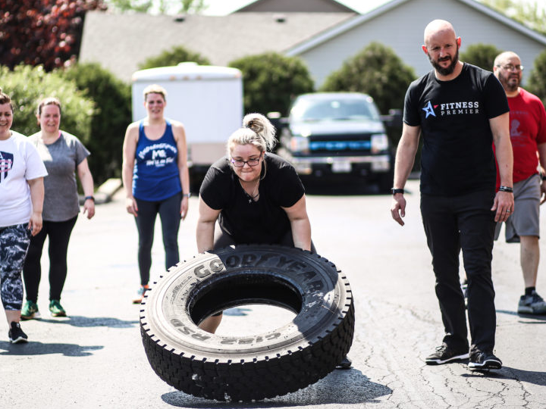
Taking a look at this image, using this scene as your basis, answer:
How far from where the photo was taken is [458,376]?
213 inches

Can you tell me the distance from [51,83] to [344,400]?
1488 centimetres

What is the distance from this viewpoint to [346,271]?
9.32 m

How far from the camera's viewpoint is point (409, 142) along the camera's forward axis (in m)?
5.88

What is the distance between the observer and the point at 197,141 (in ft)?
66.2

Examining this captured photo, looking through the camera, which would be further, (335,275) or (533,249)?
(533,249)

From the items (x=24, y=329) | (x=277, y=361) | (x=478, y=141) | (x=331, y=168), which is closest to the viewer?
(x=277, y=361)

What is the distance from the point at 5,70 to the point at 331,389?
14.8m

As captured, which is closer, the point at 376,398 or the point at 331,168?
the point at 376,398

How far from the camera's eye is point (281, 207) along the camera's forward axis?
5631mm

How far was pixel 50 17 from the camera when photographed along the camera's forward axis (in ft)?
73.3

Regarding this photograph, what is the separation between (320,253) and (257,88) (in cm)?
1682

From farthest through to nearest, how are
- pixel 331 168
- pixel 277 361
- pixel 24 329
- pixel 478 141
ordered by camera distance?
pixel 331 168
pixel 24 329
pixel 478 141
pixel 277 361

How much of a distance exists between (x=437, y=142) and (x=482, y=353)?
132cm

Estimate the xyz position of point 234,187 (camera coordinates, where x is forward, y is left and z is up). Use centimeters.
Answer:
(556, 24, 11)

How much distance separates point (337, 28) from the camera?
109 feet

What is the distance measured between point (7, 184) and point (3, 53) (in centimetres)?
1539

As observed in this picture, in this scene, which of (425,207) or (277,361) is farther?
(425,207)

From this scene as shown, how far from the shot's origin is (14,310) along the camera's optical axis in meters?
6.40

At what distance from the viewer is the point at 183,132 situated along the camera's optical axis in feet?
26.3

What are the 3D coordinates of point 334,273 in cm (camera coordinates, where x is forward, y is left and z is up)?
(535, -36, -41)

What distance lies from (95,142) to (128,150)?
16.0 m

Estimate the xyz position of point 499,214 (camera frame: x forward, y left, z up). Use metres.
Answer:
(5.47, -1.38, -0.06)
